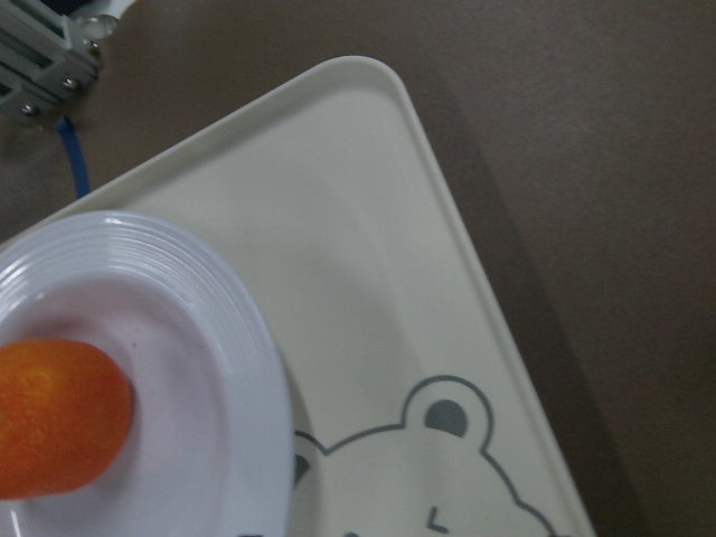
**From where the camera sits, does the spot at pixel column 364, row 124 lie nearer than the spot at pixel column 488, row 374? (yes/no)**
No

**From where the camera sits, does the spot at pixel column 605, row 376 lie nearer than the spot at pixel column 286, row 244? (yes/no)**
Yes

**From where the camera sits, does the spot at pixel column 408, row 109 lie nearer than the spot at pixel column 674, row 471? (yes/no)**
No

